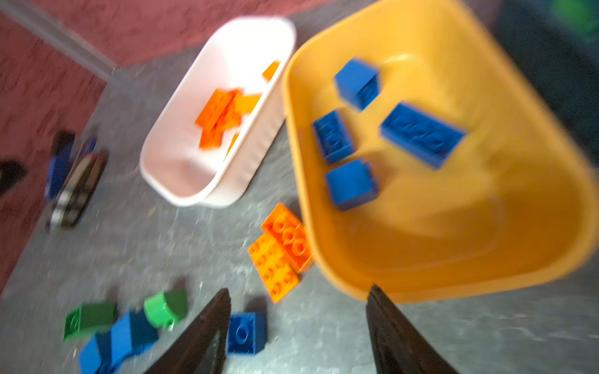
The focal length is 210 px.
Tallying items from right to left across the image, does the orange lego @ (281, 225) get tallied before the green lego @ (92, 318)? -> Yes
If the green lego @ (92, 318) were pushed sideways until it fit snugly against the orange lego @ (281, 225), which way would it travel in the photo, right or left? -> Right
